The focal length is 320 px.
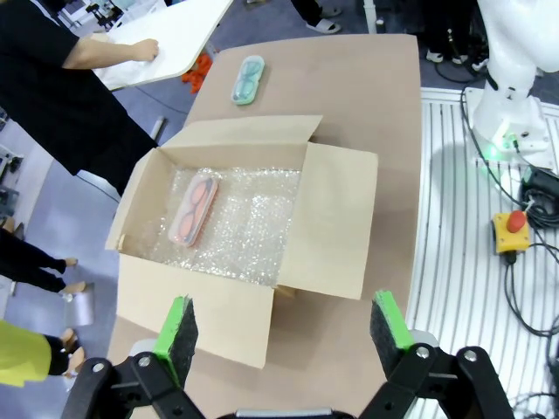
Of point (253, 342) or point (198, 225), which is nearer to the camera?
point (253, 342)

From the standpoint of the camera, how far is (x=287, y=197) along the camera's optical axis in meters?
0.612

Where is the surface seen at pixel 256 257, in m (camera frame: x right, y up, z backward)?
(-0.042, -0.079, -0.579)

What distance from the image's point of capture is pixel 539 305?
19.43 inches

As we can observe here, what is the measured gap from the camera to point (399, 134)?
1.959 feet

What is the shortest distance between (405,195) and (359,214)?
0.446 feet

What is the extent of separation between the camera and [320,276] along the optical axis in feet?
1.451

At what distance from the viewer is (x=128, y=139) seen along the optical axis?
1.064m

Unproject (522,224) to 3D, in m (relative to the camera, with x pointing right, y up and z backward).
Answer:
(0.481, -0.021, -0.495)

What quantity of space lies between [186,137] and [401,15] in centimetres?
220.9

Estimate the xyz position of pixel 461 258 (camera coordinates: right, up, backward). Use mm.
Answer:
(393, -96, -600)

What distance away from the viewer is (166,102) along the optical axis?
241.1 cm

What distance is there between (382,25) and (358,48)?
1.131 meters

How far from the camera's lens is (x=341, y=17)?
6.850ft

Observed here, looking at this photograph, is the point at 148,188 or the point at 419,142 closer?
the point at 419,142

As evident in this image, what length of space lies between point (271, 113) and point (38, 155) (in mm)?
3726

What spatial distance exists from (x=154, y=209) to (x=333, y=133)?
0.425 meters

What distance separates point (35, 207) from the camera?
2.637 m

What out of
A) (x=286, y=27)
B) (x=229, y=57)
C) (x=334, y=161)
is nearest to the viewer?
(x=334, y=161)

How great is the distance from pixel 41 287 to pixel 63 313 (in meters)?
0.327

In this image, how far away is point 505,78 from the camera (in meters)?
0.487

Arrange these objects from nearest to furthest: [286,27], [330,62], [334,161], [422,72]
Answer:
[334,161]
[330,62]
[422,72]
[286,27]

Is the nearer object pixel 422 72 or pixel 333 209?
pixel 333 209
